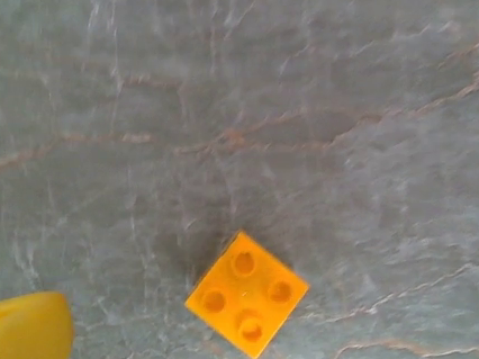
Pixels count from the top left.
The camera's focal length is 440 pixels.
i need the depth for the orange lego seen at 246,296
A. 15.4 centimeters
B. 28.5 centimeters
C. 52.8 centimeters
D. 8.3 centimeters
A
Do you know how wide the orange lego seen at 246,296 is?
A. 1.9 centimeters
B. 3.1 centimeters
B
